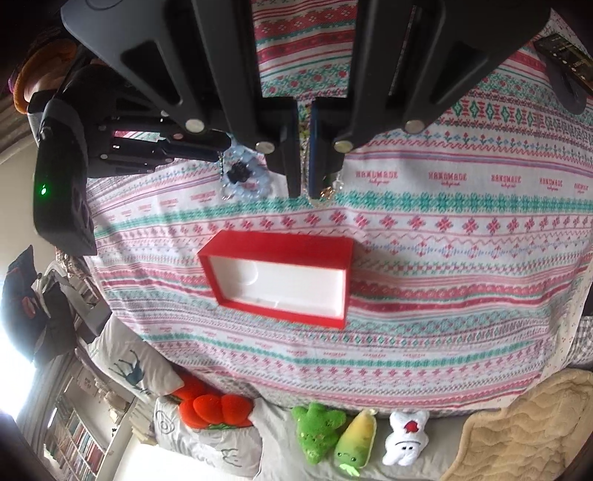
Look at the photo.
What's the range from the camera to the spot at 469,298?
23.7 cm
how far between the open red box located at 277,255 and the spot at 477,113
24.5 cm
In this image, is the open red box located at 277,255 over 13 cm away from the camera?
yes
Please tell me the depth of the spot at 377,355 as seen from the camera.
35.1 cm
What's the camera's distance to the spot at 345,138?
7.3 cm
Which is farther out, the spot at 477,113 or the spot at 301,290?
the spot at 301,290
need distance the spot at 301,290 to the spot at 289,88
22.0 cm
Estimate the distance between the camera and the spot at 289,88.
17.1 cm
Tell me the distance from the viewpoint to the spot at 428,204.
18.6 cm
